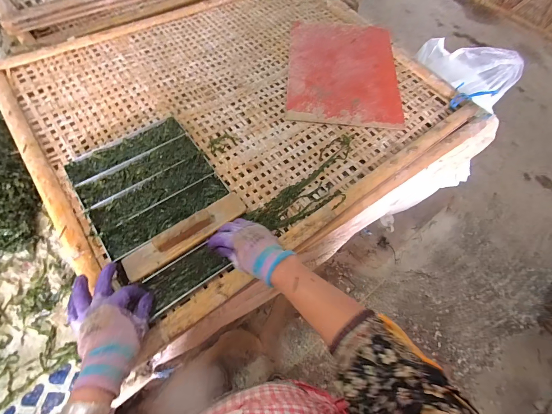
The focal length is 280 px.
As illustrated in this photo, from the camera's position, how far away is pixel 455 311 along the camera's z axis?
1432mm

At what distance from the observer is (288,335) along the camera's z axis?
4.175 ft

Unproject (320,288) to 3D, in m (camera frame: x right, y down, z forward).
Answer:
(0.064, 0.116, 0.394)

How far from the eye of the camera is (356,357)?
337 mm

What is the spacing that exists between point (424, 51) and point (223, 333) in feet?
4.722

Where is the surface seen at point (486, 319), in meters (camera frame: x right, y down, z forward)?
(1.080, 0.578, 1.425)

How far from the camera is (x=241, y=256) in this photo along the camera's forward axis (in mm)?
440

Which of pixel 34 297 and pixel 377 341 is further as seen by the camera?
pixel 34 297

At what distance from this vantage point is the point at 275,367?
4.037 ft

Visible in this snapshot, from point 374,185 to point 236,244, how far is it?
355mm

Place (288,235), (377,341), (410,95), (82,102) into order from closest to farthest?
(377,341) → (288,235) → (82,102) → (410,95)

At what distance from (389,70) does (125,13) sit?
0.862 meters

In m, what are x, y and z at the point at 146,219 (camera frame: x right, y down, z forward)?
(-0.245, 0.023, 0.523)

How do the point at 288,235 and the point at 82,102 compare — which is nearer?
the point at 288,235

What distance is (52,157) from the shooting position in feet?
1.918

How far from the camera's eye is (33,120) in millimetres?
625

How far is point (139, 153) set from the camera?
584 mm

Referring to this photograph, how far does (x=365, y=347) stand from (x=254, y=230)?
0.227 metres

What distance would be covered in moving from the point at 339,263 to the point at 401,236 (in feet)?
1.292

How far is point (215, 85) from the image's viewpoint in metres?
0.725

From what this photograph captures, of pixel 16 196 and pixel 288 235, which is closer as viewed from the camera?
pixel 288 235

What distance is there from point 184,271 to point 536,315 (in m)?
1.945

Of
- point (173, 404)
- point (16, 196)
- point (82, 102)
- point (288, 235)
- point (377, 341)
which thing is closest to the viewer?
point (377, 341)
